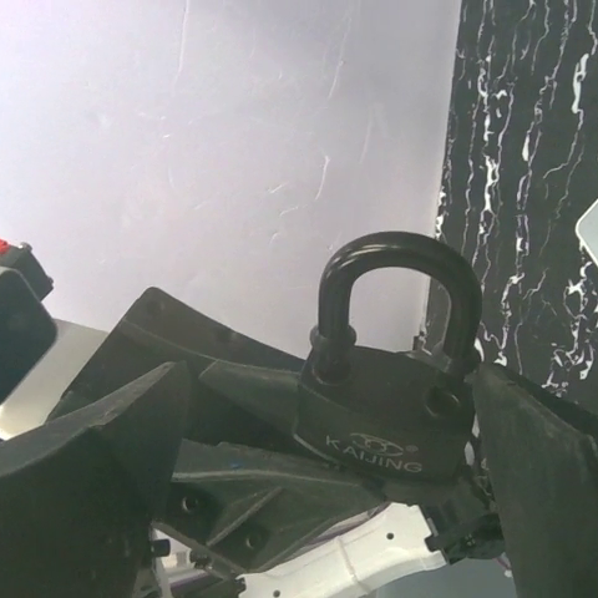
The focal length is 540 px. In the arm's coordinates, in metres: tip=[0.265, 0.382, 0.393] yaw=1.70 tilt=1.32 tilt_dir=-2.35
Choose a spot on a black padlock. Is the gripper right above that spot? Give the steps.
Black padlock: at (383, 420)
Spot straight below the gripper: (345, 366)
Error right in the image ≈ 0.003 m
Error up in the image ≈ -0.016 m
Image right, in the arm's axes = (cos(yaw), sin(yaw)) = (cos(1.70), sin(1.70)) = (-0.129, 0.992)
Image up, in the arm's axes = (-sin(yaw), cos(yaw)) = (-0.992, -0.129)
Move = error right × image right + error up × image up = 0.003 × (-0.129, 0.992) + (-0.016) × (-0.992, -0.129) = (0.015, 0.005) m
Target = tip + move = (0.265, 0.382) + (0.015, 0.005) = (0.280, 0.387) m
Length of the move = √(0.015² + 0.005²) = 0.016 m
Lined up (within 0.02 m)? 0.016 < 0.02, so yes
